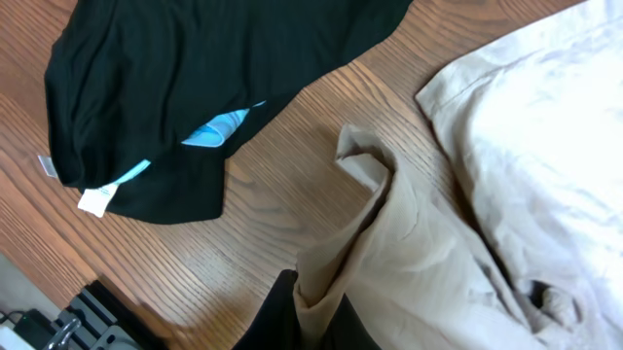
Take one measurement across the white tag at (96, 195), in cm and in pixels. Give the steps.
True span ≈ 2.7 cm
Endpoints: (85, 190), (108, 201)
Apparent span = √((108 − 85)² + (201 − 190)²) = 25 px
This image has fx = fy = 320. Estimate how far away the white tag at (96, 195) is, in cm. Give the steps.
Depth = focal length × true span ÷ apparent span = 320 × 2.7 ÷ 25 = 34.6 cm
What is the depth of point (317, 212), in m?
0.32
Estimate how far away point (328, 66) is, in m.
0.31
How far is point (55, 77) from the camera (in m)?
0.31
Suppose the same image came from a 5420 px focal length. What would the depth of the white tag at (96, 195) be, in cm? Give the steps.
Depth = focal length × true span ÷ apparent span = 5420 × 2.7 ÷ 25 = 585.4 cm
